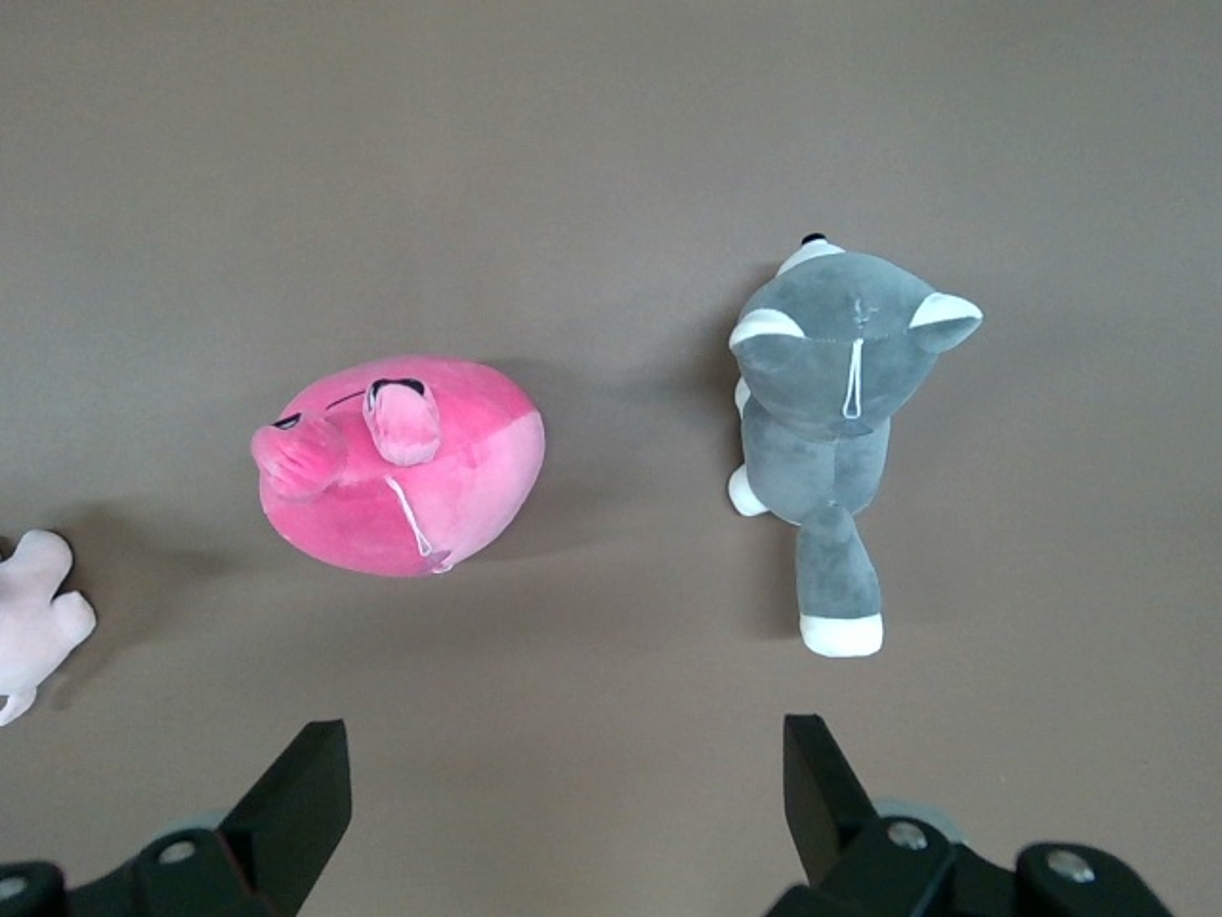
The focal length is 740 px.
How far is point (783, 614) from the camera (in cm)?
58.5
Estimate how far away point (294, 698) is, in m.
0.598
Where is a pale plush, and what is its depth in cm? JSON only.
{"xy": [35, 621], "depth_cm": 54.5}
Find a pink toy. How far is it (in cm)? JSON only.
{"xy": [405, 463], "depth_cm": 39.9}
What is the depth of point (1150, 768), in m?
0.591
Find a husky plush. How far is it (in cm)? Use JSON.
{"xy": [835, 415], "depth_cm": 43.7}
